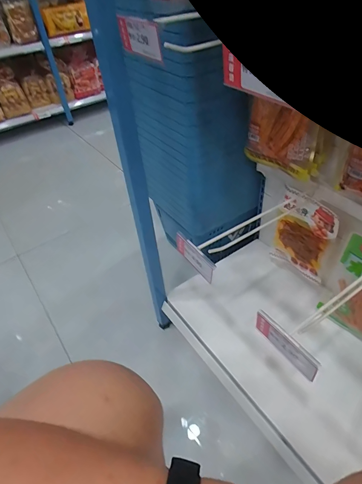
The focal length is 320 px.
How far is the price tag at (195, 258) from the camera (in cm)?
54.3
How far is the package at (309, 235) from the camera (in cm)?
74.9
